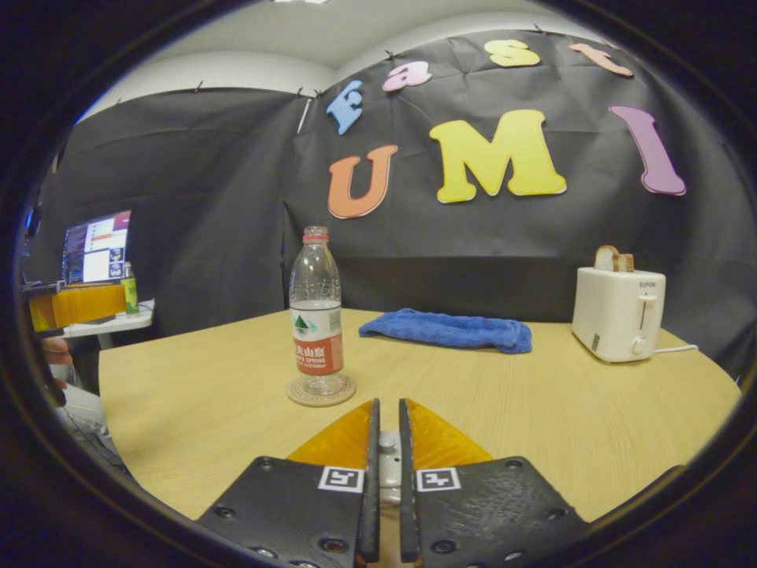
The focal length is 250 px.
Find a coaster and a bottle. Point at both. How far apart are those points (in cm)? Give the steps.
Coaster: pixel (300, 397), depth: about 26.8 cm
Bottle: pixel (315, 285), depth: about 25.6 cm
Offset in the image plane: about 15.7 cm
Depth offset = 26.8 - 25.6 = 1.2 cm
Total distance = sqrt(offset in the image plane^2 + depth offset^2) = sqrt(15.7^2 + 1.2^2) = 15.7 cm
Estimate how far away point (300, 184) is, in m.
1.011
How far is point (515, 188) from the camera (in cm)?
55.4
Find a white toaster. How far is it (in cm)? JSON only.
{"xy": [609, 306], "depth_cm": 29.2}
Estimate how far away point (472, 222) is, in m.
0.640
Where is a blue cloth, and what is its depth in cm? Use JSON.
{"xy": [444, 330], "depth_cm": 52.0}
